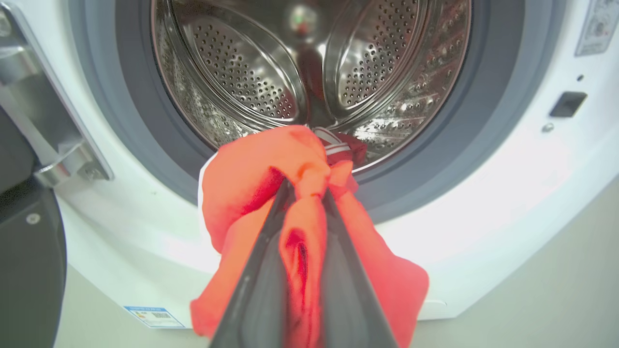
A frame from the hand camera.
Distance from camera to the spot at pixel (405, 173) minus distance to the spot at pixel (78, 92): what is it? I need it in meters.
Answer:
0.104
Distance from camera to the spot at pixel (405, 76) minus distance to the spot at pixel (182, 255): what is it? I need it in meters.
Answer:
0.251
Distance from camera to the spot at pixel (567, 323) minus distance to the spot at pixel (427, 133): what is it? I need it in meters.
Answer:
0.208
